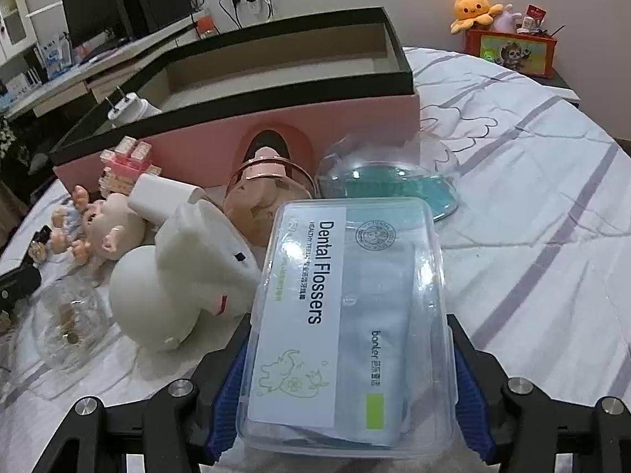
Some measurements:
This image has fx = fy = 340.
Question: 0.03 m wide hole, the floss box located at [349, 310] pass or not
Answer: no

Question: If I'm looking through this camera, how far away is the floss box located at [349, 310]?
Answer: 9.7 cm

